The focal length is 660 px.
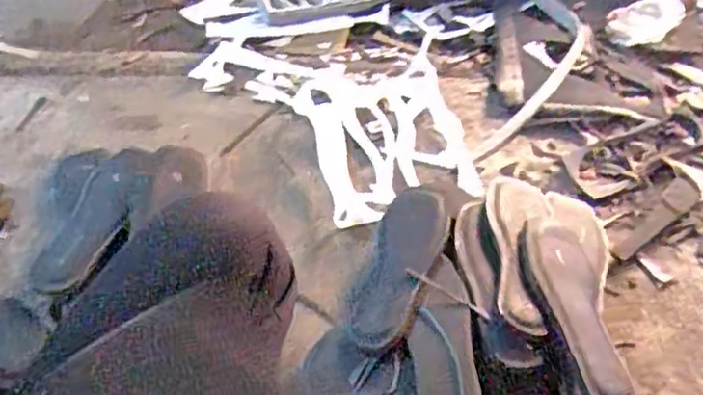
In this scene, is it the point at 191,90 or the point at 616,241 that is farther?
the point at 191,90

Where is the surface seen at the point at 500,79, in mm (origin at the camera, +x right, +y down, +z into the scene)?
(257, -205, 1143)

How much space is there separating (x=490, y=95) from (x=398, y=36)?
229mm

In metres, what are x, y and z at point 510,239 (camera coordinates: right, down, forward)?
(0.187, 0.049, 0.773)

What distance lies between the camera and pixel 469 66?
1183 millimetres

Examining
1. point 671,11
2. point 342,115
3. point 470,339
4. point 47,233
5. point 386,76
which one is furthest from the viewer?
point 671,11

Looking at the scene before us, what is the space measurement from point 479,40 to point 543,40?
0.379ft

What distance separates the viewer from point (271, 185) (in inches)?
37.98

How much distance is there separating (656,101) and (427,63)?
390 mm

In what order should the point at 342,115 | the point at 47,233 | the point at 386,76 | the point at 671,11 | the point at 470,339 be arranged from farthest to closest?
the point at 671,11
the point at 386,76
the point at 342,115
the point at 47,233
the point at 470,339

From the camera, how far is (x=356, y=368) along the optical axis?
2.413 ft

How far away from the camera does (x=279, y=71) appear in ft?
3.71

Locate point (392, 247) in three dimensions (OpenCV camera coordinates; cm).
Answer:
(5.1, 6.3, 83.2)

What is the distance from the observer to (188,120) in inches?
40.98

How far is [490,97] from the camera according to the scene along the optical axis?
111.0cm

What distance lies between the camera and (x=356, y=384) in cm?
72.8

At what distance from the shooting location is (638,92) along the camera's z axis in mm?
1138

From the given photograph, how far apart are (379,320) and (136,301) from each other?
307mm

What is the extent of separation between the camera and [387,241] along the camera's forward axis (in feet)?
2.78

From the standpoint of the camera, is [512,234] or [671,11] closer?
[512,234]

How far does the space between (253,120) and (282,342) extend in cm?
39.0

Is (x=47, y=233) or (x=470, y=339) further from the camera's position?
(x=47, y=233)

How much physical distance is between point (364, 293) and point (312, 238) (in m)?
0.14
